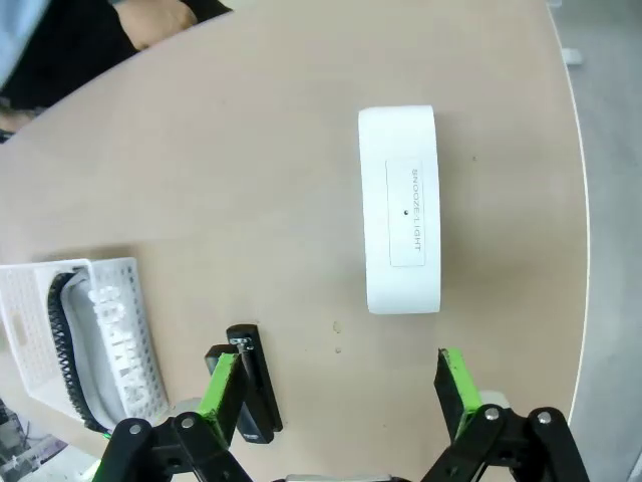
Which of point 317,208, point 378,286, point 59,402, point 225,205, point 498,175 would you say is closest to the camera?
point 378,286

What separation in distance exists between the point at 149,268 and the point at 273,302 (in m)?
0.153

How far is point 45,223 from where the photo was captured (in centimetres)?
43.1

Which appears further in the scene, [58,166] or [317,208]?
[58,166]

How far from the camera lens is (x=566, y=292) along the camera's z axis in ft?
0.824

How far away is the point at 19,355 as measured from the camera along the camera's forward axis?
407 mm

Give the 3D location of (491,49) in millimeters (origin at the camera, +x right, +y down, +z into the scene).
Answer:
(137, -161, 241)

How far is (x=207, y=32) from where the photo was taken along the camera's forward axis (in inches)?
12.24

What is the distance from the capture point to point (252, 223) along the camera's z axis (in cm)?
32.3

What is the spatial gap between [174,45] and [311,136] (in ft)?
0.640

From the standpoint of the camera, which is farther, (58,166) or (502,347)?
(58,166)

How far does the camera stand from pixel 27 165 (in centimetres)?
43.4

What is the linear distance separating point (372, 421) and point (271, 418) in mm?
102

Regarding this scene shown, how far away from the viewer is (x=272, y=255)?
1.056 ft

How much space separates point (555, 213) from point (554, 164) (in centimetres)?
3.9

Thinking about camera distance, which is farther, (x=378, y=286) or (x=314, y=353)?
(x=314, y=353)

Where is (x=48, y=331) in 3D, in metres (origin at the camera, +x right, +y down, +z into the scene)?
(-0.447, 0.136, 0.465)

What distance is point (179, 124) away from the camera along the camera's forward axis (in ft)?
1.094

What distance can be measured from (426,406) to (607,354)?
3.884 ft

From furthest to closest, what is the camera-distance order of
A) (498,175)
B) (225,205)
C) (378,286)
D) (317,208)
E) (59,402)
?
(59,402), (225,205), (317,208), (498,175), (378,286)

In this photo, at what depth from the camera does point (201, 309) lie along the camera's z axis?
1.164ft

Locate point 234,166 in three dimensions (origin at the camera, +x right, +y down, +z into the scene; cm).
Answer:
(-8.0, -7.5, 32.1)

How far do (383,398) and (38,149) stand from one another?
0.578m
